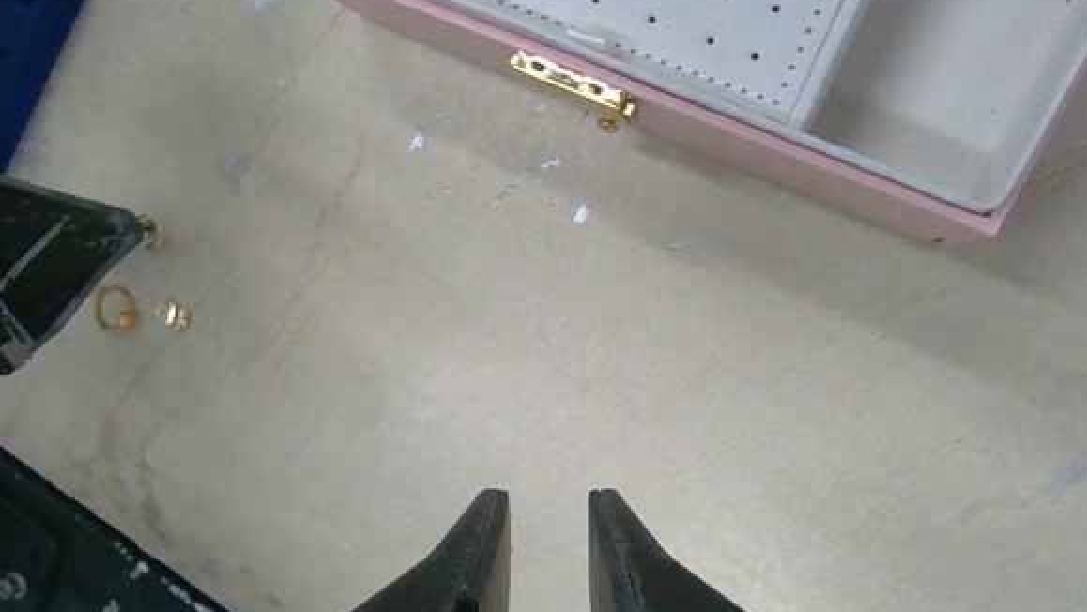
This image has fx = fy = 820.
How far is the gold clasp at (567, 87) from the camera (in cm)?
22.8
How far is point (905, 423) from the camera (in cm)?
27.7
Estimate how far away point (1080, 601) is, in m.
0.270
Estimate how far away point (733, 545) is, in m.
0.301
